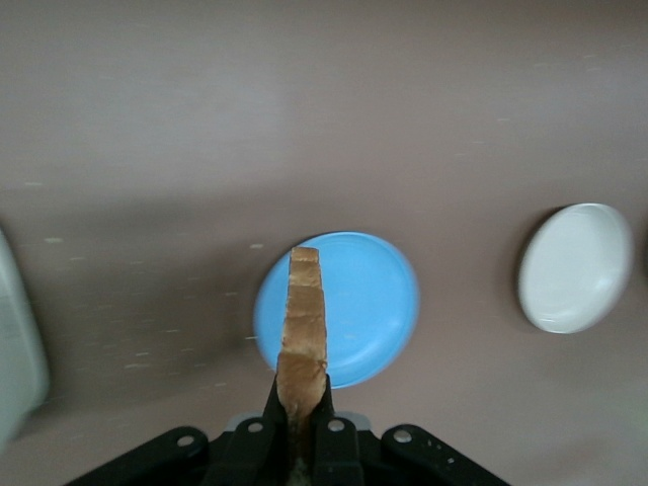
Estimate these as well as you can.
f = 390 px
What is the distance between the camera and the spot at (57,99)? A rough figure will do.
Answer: approx. 36 cm
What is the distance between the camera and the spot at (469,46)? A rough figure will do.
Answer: approx. 47 cm
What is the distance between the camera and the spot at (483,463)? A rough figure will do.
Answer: approx. 63 cm
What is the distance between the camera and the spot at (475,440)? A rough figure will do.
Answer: approx. 62 cm
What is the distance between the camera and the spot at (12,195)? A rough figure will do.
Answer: approx. 36 cm
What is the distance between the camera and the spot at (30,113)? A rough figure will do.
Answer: approx. 35 cm
